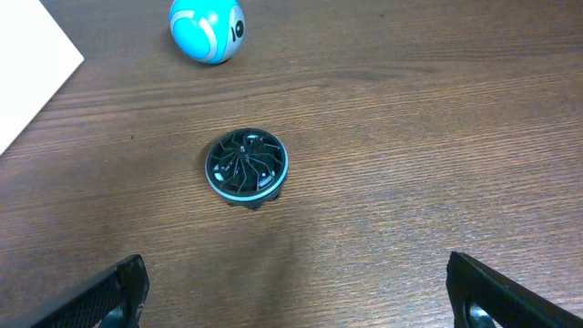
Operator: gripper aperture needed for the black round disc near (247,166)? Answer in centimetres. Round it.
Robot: 5
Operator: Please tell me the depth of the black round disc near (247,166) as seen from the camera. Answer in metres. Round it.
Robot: 0.18
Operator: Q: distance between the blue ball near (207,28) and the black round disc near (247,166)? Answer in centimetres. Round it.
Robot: 11
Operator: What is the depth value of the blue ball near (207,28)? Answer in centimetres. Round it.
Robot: 22
